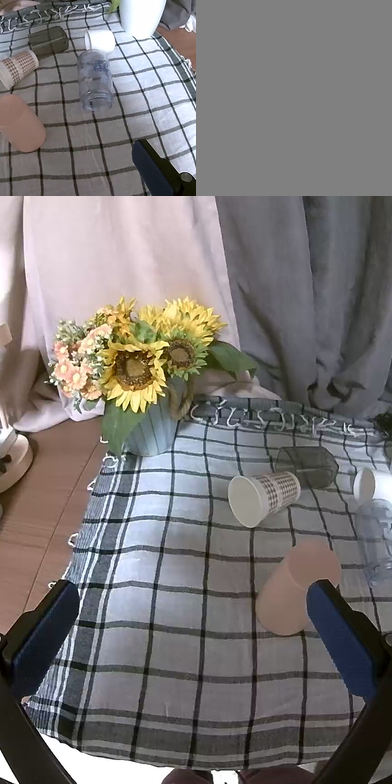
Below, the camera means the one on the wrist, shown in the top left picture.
<question>Is it the houndstooth paper cup at (x=16, y=68) or the point at (x=16, y=13) that's closer to the camera?</question>
<answer>houndstooth paper cup at (x=16, y=68)</answer>
<question>I want to know how far the point at (x=39, y=39) is from the houndstooth paper cup at (x=16, y=68). I need it in inches.</question>
<answer>4.0</answer>
<question>Of the checked cloth at (x=87, y=145) and the pink cup at (x=16, y=122), which is a longer way from the camera?</question>
<answer>checked cloth</answer>
<question>Please give distance of the checked cloth at (x=87, y=145) from the dark tinted cup at (x=49, y=43). I need it in inches.</question>
<answer>10.1</answer>
<question>Length of the straight line joining the white potted plant at (x=143, y=10) and the point at (x=66, y=83), in inches?</question>
<answer>10.6</answer>
<question>Next, the distance between the pink cup at (x=16, y=122) and the small white cup at (x=99, y=40). I need it in inches.</question>
<answer>10.4</answer>
<question>Calculate the distance from the point at (x=94, y=142) to the point at (x=65, y=41). I need it in inches.</question>
<answer>10.3</answer>
<question>9in — is the dark tinted cup at (x=49, y=43) closer than that to the camera?</question>
<answer>nope</answer>
